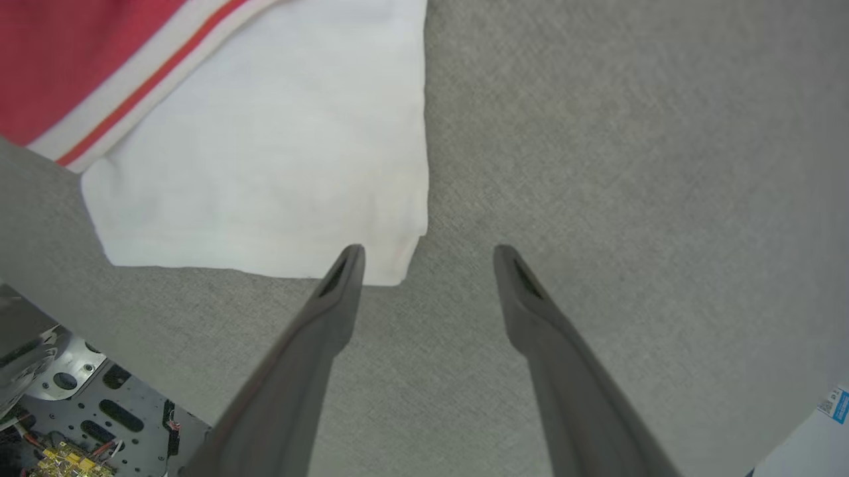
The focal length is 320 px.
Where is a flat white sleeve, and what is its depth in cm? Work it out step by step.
Location: (265, 166)
Opposite edges: (119, 143), (425, 143)
Size in pixels = 425 - 119 = 306 px
Physical size ~ 12.5 cm
Depth = focal length * physical size / size in pixels = 320 * 12.5 / 306 = 13.1 cm
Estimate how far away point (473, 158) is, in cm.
14.0
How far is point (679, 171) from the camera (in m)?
0.157
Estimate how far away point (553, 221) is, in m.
0.153
